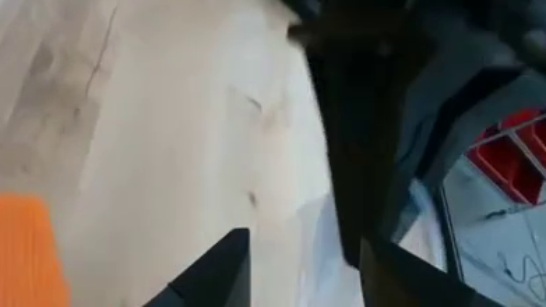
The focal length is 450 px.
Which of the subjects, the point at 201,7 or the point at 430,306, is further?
the point at 201,7

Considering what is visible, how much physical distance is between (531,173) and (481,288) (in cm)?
91.0

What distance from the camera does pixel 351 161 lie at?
0.142 meters

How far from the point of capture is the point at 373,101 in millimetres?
138

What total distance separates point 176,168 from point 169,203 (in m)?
0.027

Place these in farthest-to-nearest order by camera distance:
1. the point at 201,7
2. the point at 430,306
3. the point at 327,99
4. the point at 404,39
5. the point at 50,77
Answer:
the point at 201,7, the point at 50,77, the point at 327,99, the point at 404,39, the point at 430,306

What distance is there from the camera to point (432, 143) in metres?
0.137

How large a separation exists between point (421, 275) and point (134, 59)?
27.0cm

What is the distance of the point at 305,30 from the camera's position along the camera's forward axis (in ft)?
0.467

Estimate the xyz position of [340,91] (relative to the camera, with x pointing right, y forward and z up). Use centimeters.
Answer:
(2.1, 14.4, 1.9)

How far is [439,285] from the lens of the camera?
7.6cm

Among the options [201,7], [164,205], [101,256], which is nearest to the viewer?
[101,256]

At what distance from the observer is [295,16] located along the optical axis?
0.514m

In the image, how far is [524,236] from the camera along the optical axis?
3594 mm

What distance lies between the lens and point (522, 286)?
3.352 meters

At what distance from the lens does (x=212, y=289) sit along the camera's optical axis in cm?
7.2

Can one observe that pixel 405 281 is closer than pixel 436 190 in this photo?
Yes

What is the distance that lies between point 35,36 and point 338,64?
0.196 metres

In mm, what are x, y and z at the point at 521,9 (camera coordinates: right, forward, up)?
(67, 123, 39)

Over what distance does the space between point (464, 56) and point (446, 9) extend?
1.4cm

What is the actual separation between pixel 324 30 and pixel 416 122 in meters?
0.038

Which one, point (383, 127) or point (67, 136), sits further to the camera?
point (67, 136)

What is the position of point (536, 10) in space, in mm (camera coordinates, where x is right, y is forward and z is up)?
(72, 125, 39)
